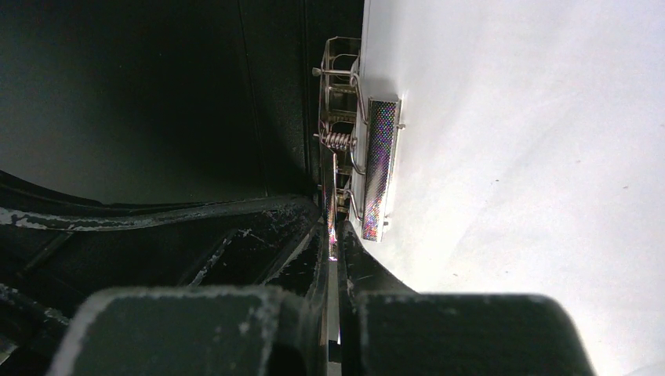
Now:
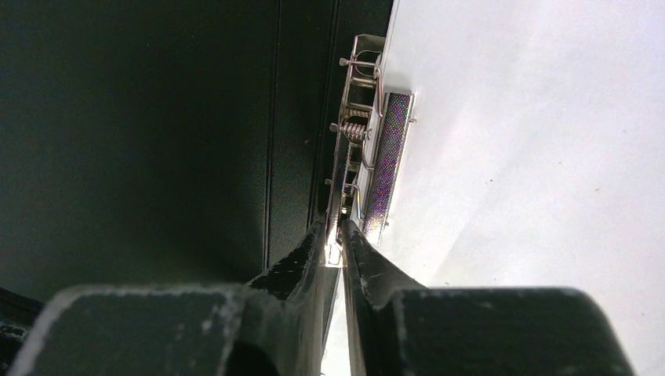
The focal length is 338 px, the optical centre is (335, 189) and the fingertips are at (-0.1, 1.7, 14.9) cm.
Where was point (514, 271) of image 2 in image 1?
[527, 265]
